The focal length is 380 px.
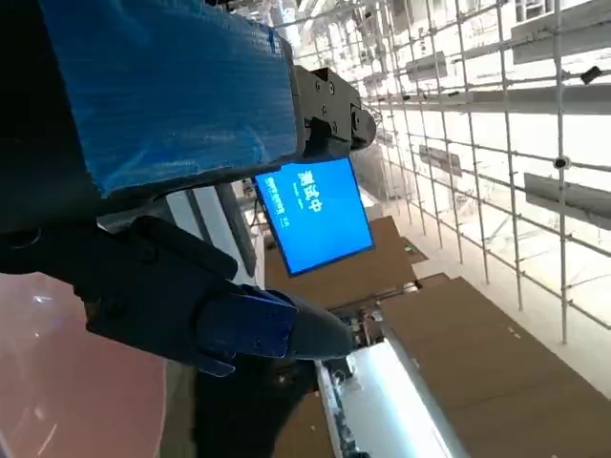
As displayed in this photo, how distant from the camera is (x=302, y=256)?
4.471 ft

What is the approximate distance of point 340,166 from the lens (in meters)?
1.340

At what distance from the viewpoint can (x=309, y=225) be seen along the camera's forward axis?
1.349m
